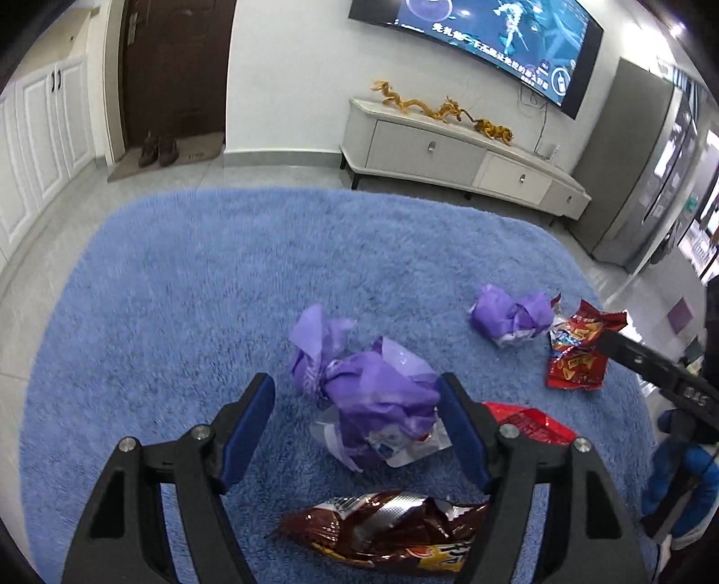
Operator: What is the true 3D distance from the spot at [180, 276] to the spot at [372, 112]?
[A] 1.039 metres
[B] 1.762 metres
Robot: A
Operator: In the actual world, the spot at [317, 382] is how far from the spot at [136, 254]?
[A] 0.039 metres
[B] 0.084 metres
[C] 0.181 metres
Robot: C
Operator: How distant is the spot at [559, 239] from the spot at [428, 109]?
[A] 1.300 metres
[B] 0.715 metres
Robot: A
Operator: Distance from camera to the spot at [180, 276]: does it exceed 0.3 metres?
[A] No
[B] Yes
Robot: A
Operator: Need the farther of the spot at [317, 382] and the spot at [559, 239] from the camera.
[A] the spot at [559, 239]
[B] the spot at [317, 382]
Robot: A
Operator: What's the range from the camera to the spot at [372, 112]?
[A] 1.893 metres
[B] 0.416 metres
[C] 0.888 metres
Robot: C
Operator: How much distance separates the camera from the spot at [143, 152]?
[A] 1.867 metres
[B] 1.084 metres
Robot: B
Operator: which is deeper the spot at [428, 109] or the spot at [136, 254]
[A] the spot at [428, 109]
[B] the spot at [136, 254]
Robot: A
